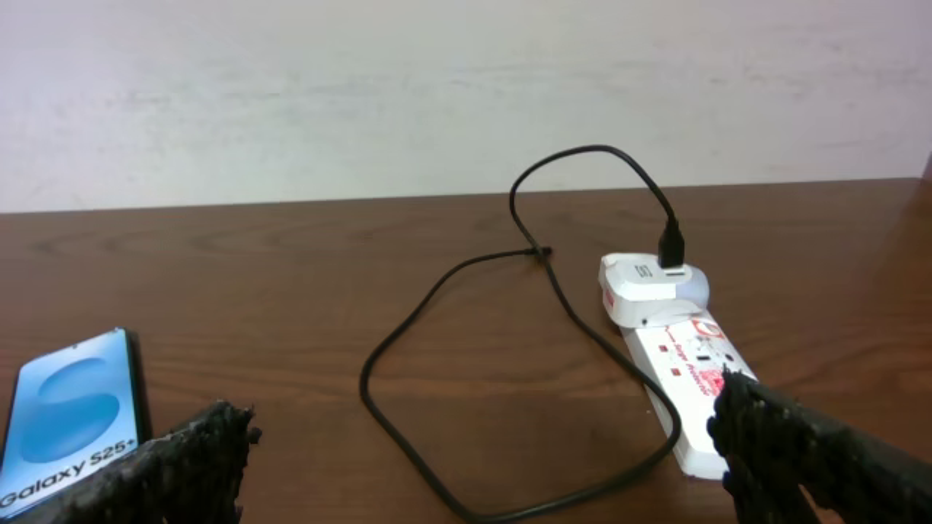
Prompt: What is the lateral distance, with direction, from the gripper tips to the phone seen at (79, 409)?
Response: 262 mm to the left

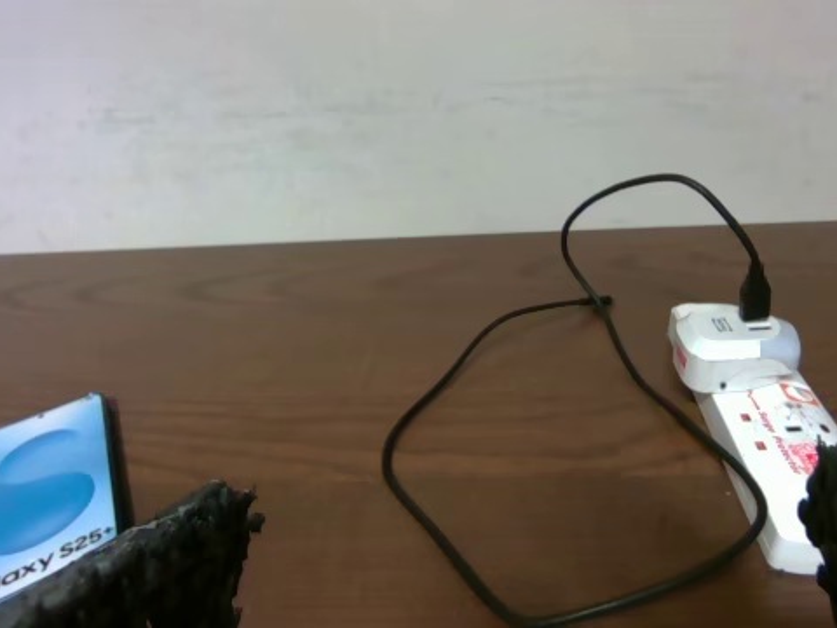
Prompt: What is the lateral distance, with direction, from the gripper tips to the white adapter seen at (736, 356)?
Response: 132 mm to the right

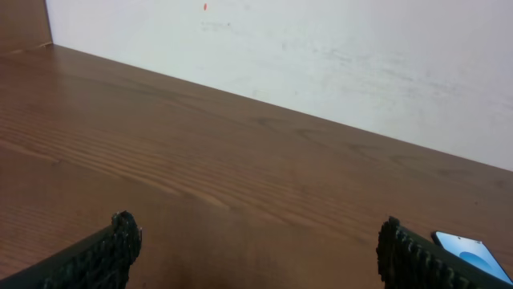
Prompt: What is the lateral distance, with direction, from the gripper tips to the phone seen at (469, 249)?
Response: 287 mm to the right

